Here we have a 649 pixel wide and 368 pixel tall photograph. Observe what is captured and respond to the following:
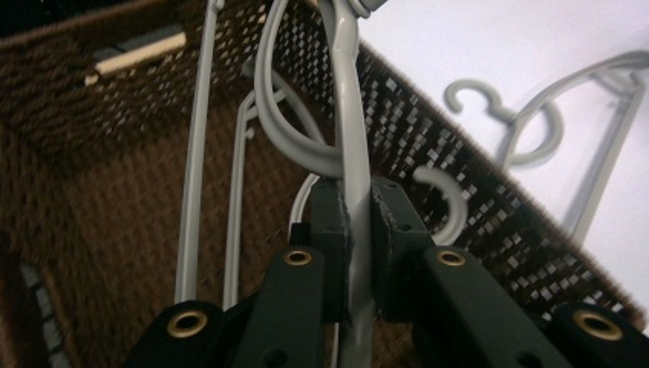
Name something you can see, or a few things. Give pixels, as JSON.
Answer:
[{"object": "grey hanger", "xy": [348, 115]}]

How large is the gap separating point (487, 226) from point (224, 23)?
29.3 cm

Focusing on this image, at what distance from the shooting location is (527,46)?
45.8cm

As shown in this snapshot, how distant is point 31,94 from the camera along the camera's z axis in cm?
26.0

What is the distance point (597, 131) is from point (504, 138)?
11.8 cm

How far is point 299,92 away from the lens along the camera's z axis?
0.36 metres

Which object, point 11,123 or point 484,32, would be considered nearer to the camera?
point 11,123

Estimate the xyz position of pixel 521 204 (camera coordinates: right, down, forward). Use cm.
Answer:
(11.9, 1.2, 20.0)

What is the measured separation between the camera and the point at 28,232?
0.725 ft

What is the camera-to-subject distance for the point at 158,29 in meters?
0.28

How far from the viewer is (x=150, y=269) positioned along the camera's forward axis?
0.911 ft

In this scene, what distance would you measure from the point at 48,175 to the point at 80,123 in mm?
54

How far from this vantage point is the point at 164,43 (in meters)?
0.30

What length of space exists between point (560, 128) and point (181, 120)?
42.6 centimetres

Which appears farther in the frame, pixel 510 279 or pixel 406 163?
pixel 406 163

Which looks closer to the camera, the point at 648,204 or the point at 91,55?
the point at 91,55

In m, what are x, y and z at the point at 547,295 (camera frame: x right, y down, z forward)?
(0.146, 0.073, 0.216)

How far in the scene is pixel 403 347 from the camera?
0.26 metres
